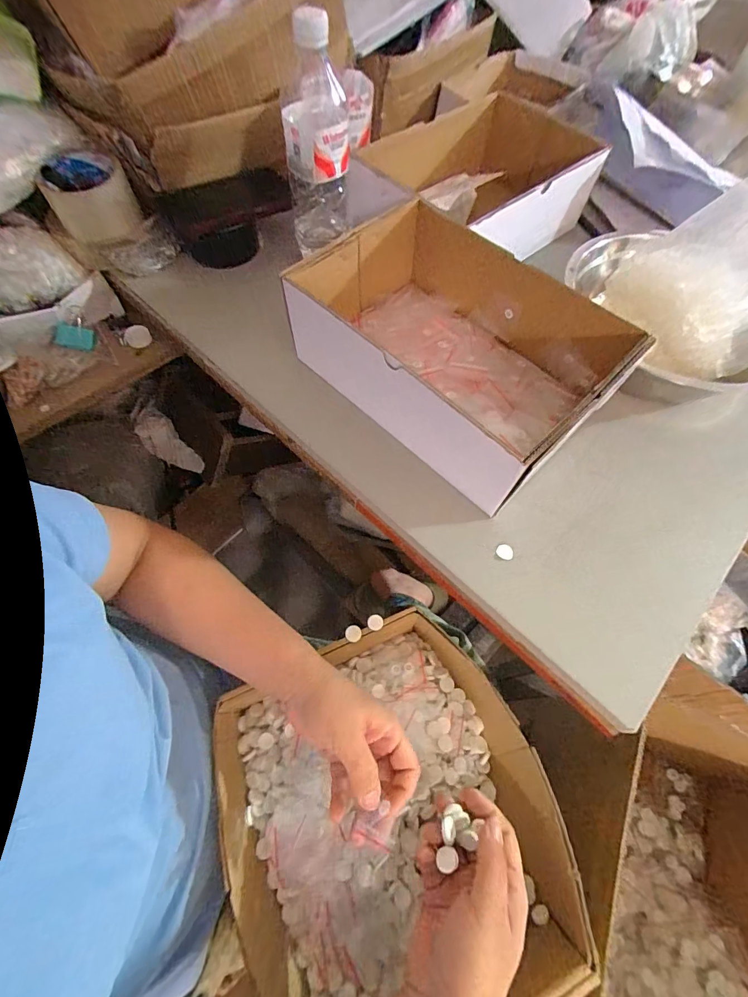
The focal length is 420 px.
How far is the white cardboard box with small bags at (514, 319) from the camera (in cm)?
41.9
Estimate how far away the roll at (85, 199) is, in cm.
48.5
